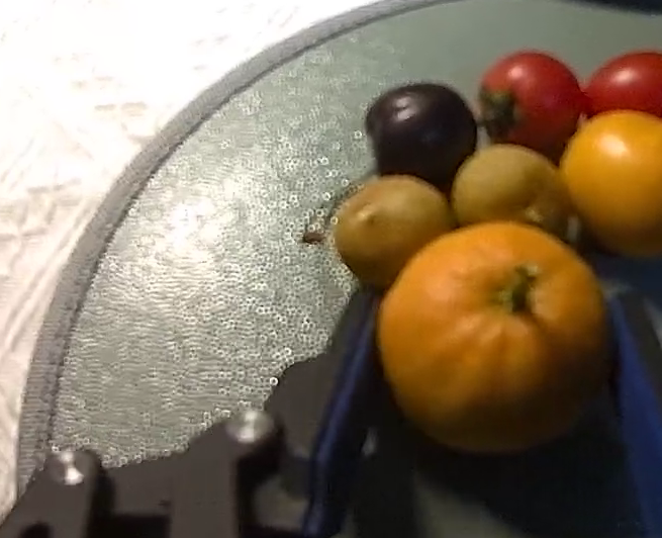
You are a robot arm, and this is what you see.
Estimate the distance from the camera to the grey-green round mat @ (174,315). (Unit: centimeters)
14.0
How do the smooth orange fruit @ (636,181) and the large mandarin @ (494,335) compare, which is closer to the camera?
large mandarin
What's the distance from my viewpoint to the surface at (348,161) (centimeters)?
16.0
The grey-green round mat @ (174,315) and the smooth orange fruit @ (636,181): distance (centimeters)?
10.7
